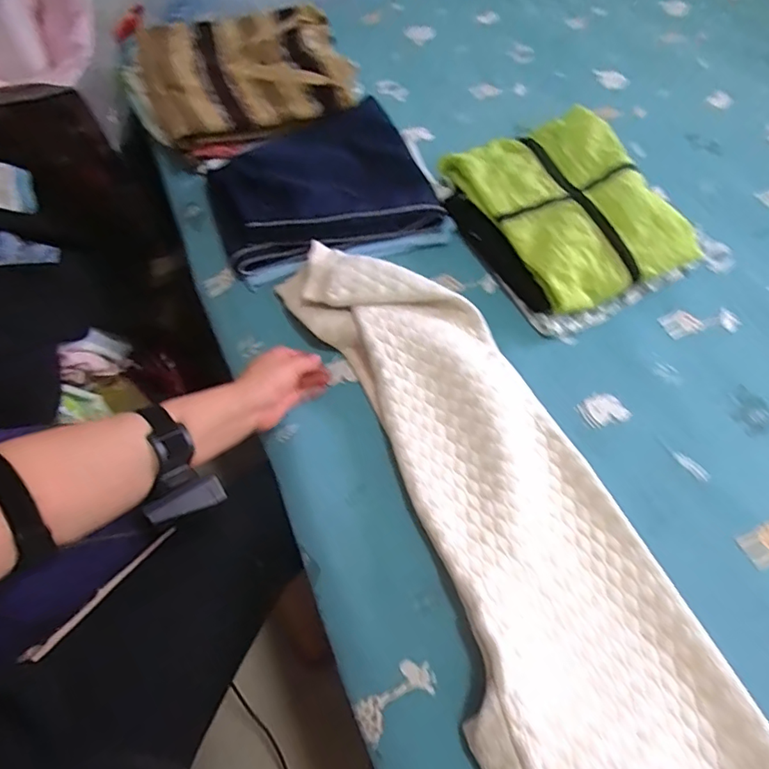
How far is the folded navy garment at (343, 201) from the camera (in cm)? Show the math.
Opposite edges: (225, 251), (420, 166)
Real size ≈ 30.3 cm
Size in pixels = √((420 − 225)² + (251 − 166)²) = 213 px
Focal length ≈ 510 px
Depth = focal length × real size ÷ size in pixels = 510 × 30.3 ÷ 213 = 72.5 cm
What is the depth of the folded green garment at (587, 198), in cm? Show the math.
Opposite edges: (439, 161), (703, 257)
Real size ≈ 37.9 cm
Size in pixels = √((703 − 439)² + (257 − 161)²) = 281 px
Depth = focal length × real size ÷ size in pixels = 510 × 37.9 ÷ 281 = 68.8 cm
